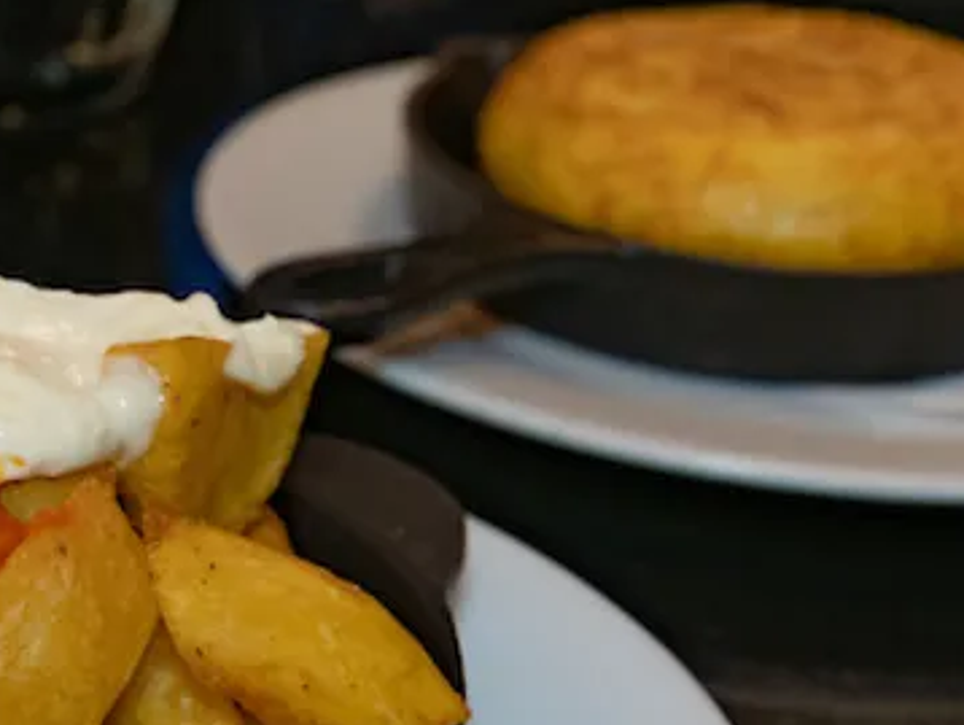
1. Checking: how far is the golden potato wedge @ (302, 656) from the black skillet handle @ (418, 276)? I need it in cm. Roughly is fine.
21 centimetres
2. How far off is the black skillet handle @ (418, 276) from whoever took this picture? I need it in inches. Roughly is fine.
26 inches
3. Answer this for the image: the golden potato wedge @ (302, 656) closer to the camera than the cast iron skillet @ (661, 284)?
Yes
